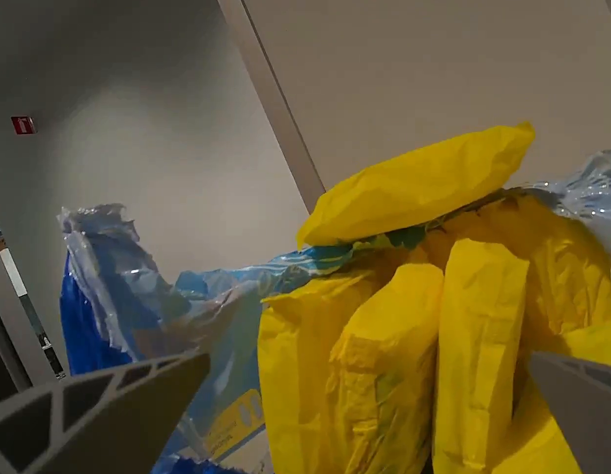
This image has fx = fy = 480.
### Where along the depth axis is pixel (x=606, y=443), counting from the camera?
0.07 metres.

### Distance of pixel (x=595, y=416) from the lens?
0.08 metres.

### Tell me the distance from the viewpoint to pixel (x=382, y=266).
0.20 metres.

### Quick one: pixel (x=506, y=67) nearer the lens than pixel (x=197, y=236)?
Yes.

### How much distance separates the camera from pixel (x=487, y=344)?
0.13 metres.

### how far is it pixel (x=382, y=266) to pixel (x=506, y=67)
0.49 metres.

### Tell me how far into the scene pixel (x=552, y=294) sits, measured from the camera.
0.20 metres.

